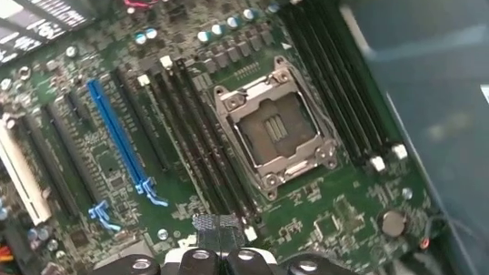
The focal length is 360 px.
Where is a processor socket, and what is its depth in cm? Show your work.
Location: (272, 117)
Opposite edges: (254, 81), (302, 173)
Apparent size = √((302 − 254)² + (173 − 81)²) = 104 px
Physical size ≈ 8.5 cm
Distance from the camera = focal length × physical size ÷ apparent size = 360 × 8.5 ÷ 104 = 29.4 cm
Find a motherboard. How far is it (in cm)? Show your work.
Location: (227, 98)
Opposite edges: (6, 228), (364, 64)
Apparent size = √((364 − 6)² + (228 − 64)²) = 394 px
Physical size ≈ 31.9 cm
Distance from the camera = focal length × physical size ÷ apparent size = 360 × 31.9 ÷ 394 = 29.1 cm
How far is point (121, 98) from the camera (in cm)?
29.4
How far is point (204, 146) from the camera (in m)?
0.290
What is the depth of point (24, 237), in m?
0.281
